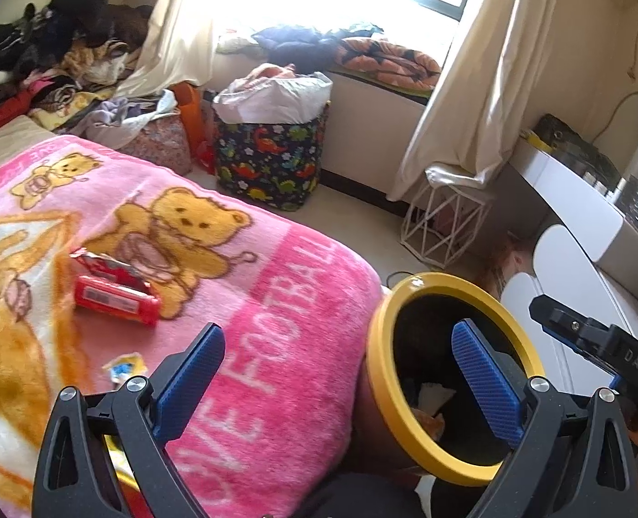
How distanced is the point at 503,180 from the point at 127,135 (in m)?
1.818

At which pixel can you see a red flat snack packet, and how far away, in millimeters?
(114, 297), 211 millimeters

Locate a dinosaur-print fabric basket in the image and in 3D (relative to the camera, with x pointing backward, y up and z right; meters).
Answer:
[269, 161], at (-1.133, 0.413, -0.213)

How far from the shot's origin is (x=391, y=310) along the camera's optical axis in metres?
0.278

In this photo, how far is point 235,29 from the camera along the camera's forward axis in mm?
1364

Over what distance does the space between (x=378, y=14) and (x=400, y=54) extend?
442 millimetres

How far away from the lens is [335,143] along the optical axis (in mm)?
1445

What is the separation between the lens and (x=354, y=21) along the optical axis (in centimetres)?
122.4

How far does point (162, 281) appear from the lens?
0.284m

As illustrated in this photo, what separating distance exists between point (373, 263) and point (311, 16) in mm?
1585

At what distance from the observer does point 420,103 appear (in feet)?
3.860

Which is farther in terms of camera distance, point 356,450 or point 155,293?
point 356,450

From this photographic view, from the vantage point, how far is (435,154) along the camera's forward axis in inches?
46.02

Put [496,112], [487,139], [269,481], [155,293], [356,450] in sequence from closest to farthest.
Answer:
[269,481] < [155,293] < [356,450] < [496,112] < [487,139]

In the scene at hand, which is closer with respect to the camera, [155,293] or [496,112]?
[155,293]

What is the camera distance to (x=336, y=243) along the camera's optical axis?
42.4cm

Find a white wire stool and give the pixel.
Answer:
(445, 225)

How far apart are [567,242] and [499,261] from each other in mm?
583

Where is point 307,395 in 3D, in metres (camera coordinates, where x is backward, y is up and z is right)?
(-0.241, -0.128, -0.012)

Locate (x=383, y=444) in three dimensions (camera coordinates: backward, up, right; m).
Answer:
(-0.244, -0.198, 0.065)
